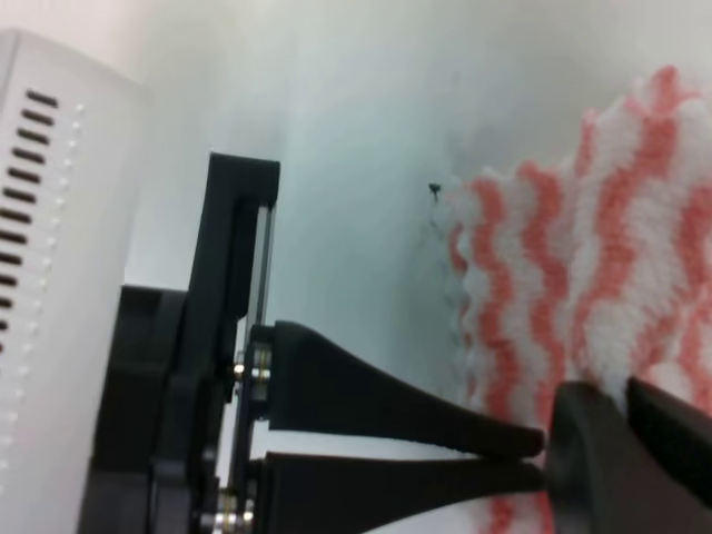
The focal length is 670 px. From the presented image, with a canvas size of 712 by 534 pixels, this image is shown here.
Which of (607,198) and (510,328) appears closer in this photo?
(607,198)

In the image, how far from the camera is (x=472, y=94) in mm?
195

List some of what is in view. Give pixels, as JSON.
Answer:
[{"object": "towel", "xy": [577, 289]}]

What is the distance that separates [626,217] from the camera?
4.72 inches

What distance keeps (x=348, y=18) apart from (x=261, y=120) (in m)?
0.043

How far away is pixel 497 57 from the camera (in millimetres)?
191

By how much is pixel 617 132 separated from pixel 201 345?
0.273ft

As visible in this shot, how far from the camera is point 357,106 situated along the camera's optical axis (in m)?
0.211

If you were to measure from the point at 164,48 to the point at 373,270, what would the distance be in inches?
4.56

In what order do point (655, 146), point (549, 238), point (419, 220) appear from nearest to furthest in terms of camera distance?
point (655, 146)
point (549, 238)
point (419, 220)

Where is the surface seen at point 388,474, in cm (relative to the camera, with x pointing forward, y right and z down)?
(12.7, 0.8, 3.5)

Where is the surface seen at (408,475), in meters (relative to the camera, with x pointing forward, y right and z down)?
(0.129, 0.012, 0.036)

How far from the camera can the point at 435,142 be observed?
20.0cm

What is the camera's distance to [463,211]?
16.8 centimetres

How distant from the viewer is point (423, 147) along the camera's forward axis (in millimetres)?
202

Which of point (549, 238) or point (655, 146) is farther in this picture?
point (549, 238)

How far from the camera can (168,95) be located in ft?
0.805
